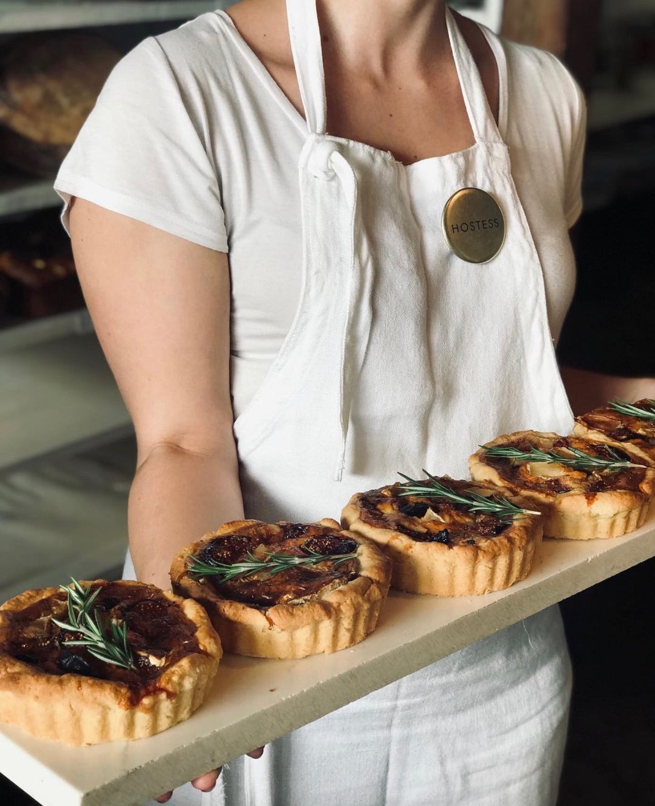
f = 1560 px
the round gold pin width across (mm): 58
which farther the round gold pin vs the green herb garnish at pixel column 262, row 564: round gold pin
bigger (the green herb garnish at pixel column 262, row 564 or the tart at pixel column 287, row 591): tart
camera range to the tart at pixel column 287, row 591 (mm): 871
